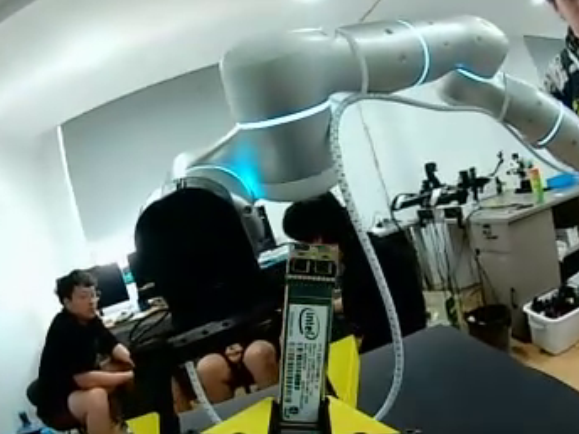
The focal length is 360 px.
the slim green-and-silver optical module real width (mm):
13
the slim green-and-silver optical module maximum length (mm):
56
